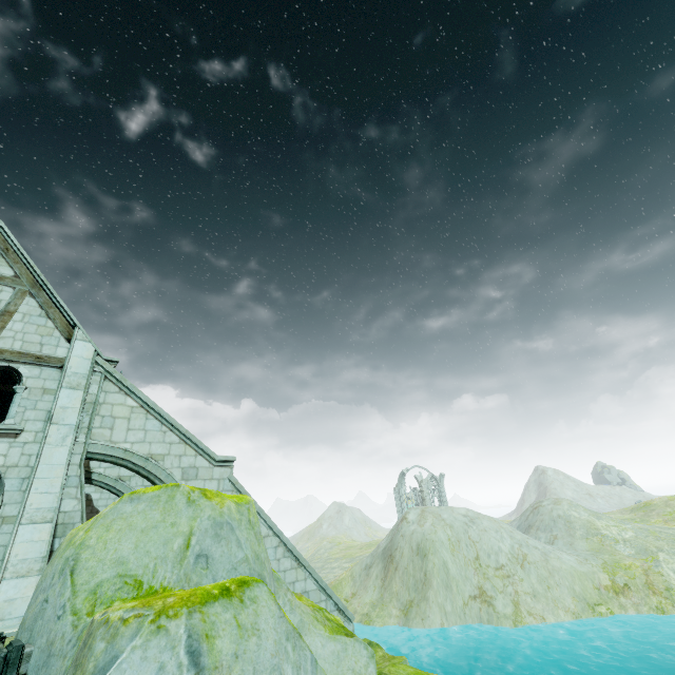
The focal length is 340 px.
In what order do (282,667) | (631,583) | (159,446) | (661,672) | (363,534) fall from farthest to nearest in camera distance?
(363,534) > (631,583) > (661,672) > (159,446) > (282,667)

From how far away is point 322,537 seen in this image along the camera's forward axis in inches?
2970

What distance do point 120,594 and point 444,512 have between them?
37294 millimetres

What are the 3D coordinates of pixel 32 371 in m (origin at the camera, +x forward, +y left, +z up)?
(9.78, 8.85, -0.99)

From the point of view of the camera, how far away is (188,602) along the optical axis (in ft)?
12.6

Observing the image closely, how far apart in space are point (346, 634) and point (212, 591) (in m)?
7.80

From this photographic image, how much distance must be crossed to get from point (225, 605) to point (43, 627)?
2750 millimetres

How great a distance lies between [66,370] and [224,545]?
8170 millimetres

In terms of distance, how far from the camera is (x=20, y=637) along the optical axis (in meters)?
4.86

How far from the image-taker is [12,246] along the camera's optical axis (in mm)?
10625

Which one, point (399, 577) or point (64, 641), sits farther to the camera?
point (399, 577)

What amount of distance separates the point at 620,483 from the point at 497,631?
72.6 metres

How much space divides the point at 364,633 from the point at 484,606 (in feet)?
34.4

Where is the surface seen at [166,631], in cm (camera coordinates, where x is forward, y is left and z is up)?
(352, 179, -306)

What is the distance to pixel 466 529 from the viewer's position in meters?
33.1

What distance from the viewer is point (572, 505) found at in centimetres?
3794

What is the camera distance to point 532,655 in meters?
23.9

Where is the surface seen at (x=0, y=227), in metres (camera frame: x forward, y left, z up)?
(10.65, 10.63, 3.48)

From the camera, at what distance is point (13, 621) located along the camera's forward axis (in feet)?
23.2

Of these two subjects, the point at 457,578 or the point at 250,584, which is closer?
the point at 250,584

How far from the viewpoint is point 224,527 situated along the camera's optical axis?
18.5 ft

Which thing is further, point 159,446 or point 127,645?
point 159,446

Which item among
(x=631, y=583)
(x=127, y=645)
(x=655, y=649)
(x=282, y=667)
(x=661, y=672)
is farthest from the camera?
(x=631, y=583)
